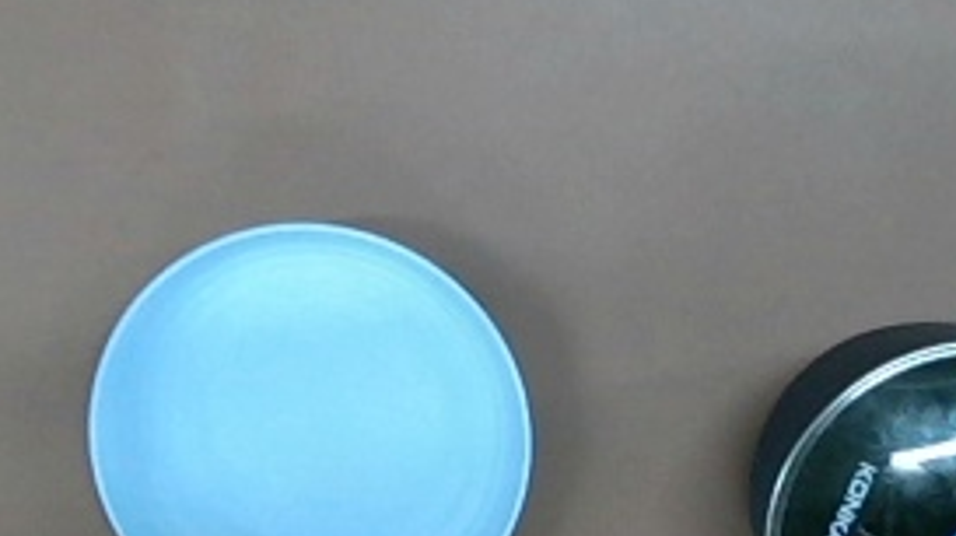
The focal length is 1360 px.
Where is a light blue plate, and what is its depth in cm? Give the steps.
Position in the image: (309, 415)
Opposite edges: (92, 437), (530, 437)
Size in pixels = 530 - 92 = 438 px
Real size: about 19.6 cm
Distance = focal length * real size / size in pixels = 1360 * 19.6 / 438 = 60.9 cm
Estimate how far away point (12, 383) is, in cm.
62.8
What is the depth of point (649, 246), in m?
0.608
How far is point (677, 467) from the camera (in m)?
0.626
